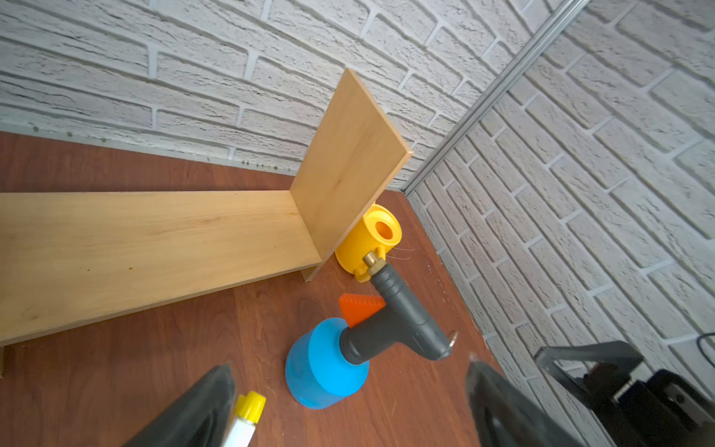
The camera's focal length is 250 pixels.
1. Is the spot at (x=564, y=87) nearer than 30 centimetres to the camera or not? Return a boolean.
False
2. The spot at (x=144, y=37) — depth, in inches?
14.1 inches, roughly.
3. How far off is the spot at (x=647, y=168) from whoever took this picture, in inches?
Its depth is about 18.7 inches.
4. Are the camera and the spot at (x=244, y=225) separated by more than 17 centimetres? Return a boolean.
True
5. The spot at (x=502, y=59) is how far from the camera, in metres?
0.621 metres from the camera.
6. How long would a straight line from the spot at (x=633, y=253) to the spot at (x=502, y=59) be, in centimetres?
It's about 49.0 centimetres.
